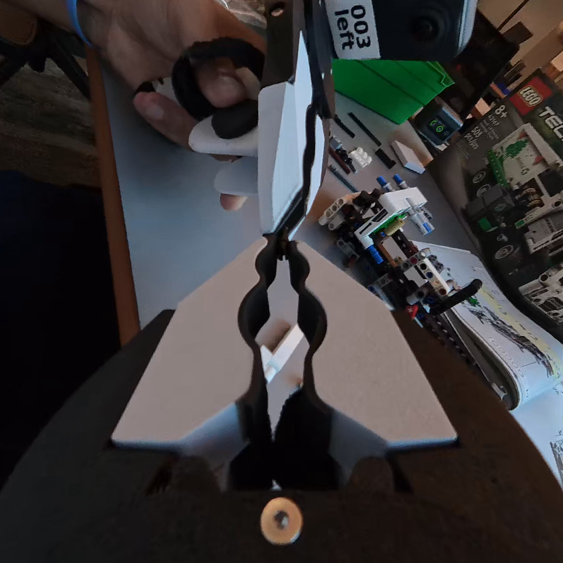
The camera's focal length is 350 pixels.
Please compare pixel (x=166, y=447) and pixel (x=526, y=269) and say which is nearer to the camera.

Pixel (x=166, y=447)

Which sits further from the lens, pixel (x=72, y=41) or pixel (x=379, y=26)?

Pixel (x=72, y=41)

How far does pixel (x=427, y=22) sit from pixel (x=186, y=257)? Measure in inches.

7.4 in

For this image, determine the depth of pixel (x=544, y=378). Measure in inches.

13.6 in

